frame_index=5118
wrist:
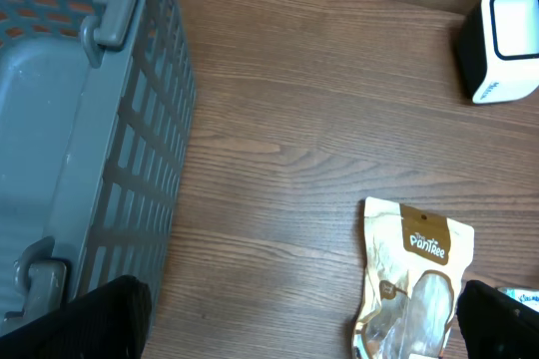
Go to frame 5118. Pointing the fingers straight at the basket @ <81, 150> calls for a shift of 102 millimetres to the left and 19 millimetres up.
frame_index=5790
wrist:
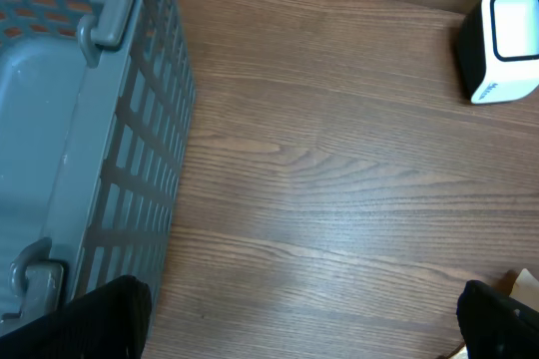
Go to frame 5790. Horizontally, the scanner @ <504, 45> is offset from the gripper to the right.
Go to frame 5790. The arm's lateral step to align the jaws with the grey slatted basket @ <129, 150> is 107 millimetres to the left.
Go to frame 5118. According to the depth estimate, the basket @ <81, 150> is 151 millimetres from the camera.
